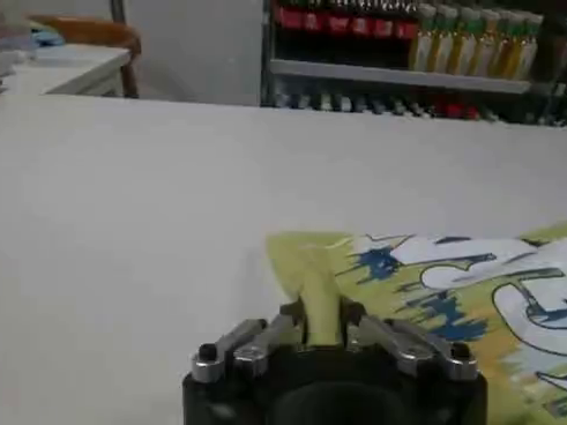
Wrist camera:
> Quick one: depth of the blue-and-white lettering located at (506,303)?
Looks like 0.24 m.
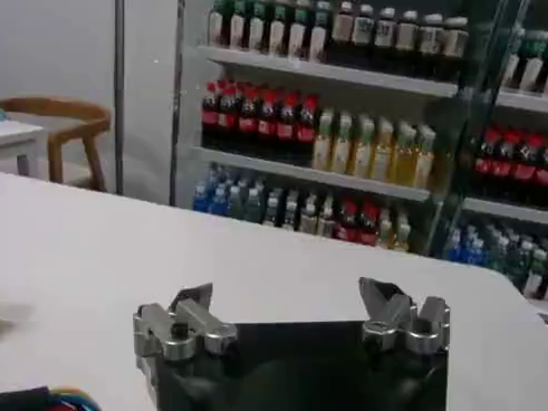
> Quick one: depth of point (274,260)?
Looks like 0.55 m.
